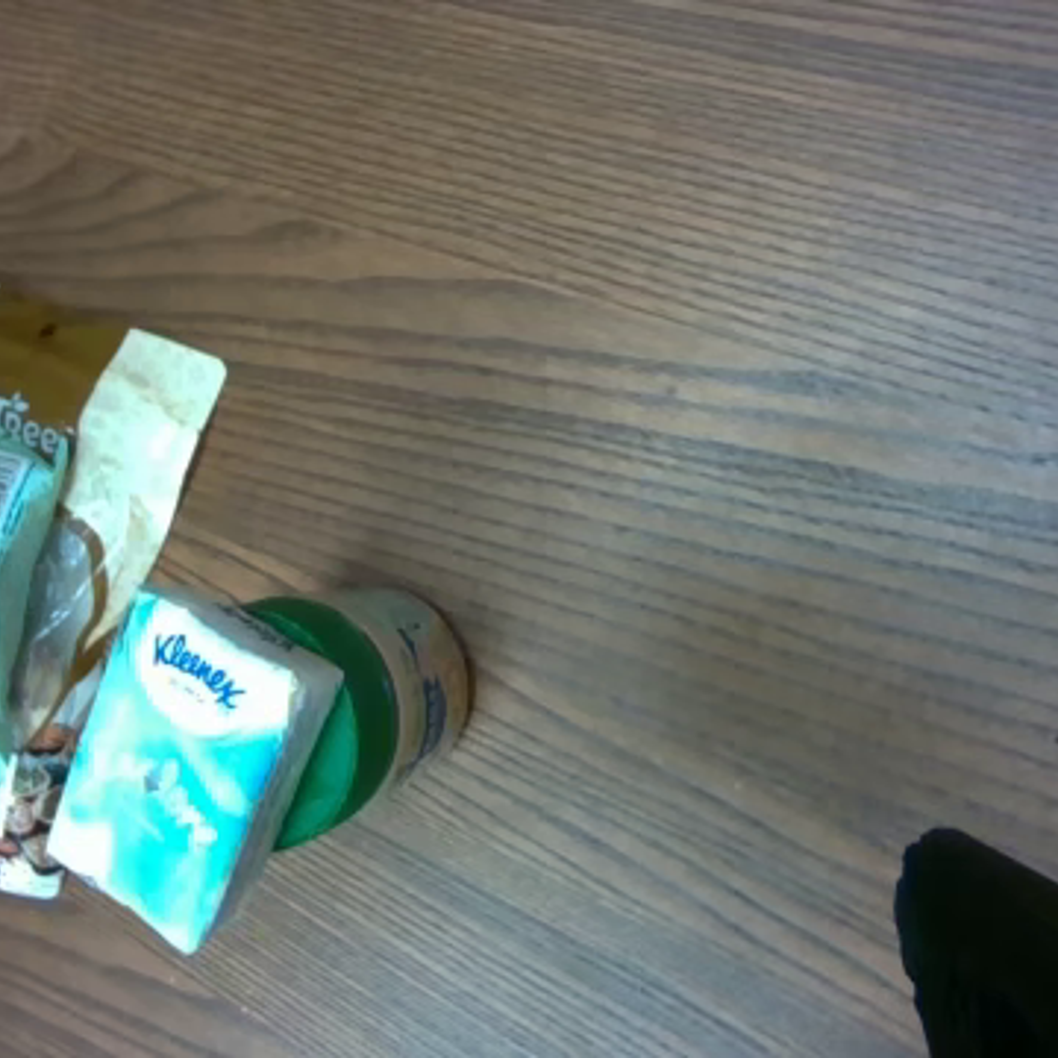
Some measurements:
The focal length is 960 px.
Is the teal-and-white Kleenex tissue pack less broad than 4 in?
yes
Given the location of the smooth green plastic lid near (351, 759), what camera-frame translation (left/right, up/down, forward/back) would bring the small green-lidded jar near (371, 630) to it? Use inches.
left: 0.1 in, down: 1.2 in, back: 1.2 in
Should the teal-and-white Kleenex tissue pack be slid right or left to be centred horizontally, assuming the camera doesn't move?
right
